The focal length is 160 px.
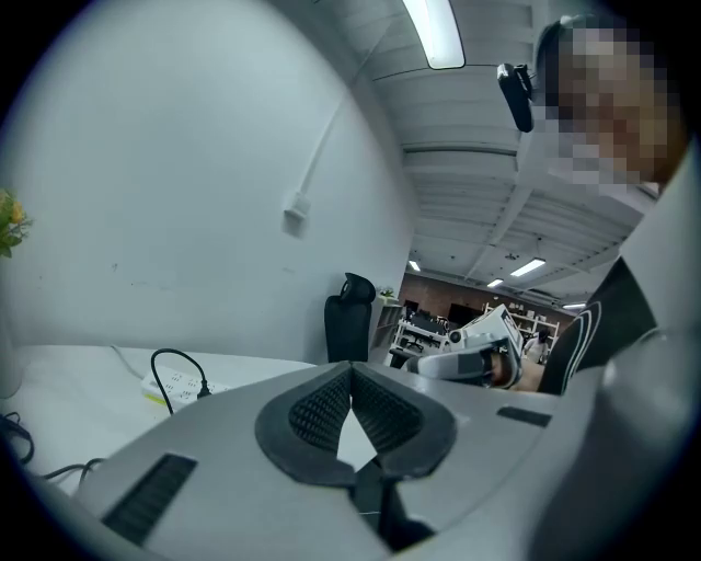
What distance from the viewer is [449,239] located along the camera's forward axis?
2884 mm

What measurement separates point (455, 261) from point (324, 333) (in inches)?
158.83

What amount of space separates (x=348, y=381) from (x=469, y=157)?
1926mm

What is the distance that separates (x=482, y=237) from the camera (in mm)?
2378

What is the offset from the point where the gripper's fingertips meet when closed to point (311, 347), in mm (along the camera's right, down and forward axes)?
(-238, 342, 805)

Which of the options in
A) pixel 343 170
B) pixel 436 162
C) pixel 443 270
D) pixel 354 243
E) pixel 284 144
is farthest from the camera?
pixel 443 270

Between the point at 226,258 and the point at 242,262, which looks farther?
the point at 242,262

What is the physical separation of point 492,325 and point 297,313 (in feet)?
2.489

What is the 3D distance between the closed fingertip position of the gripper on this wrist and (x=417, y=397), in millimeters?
56

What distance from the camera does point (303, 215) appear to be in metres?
0.635

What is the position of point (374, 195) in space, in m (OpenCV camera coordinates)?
(0.170, -0.628, 1.133)

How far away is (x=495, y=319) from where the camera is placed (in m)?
0.175

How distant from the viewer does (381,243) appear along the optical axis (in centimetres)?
140.1

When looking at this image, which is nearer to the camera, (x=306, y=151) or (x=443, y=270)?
(x=306, y=151)

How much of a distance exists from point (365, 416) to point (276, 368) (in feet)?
1.777

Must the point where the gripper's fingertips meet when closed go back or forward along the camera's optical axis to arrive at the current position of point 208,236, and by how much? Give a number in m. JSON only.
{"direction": "forward", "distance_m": 0.294}

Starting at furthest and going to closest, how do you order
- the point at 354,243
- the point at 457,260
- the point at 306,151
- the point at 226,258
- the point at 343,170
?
the point at 457,260 > the point at 354,243 > the point at 343,170 > the point at 306,151 > the point at 226,258

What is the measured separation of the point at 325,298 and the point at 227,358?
1.905 feet

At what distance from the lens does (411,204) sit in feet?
6.240

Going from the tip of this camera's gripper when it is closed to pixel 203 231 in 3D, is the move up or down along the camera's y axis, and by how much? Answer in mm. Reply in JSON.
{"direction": "up", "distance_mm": 200}

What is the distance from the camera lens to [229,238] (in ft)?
1.508

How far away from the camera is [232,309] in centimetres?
51.3

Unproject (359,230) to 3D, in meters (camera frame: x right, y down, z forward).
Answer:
(0.059, -0.334, 1.072)

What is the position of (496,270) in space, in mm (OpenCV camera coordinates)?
(3485, -252, 3197)

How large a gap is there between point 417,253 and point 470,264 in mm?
1380

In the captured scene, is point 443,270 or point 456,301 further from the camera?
point 443,270

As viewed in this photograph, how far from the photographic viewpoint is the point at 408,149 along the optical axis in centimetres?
139.1
